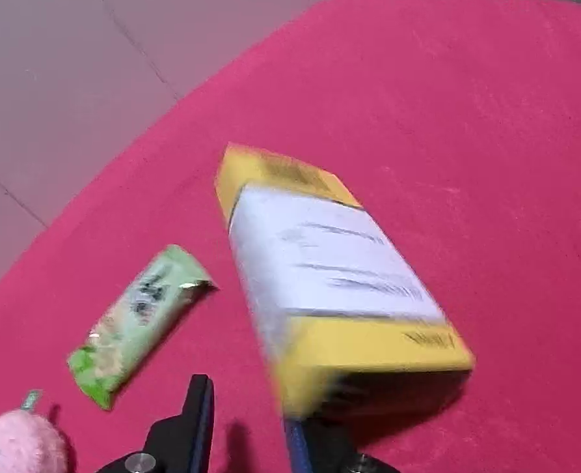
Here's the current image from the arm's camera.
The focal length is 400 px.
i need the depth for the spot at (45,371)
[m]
0.215

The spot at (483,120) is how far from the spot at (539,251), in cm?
8.7

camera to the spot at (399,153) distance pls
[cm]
20.1

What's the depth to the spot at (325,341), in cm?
8.8

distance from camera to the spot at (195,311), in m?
0.191

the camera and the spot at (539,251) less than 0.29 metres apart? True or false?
true

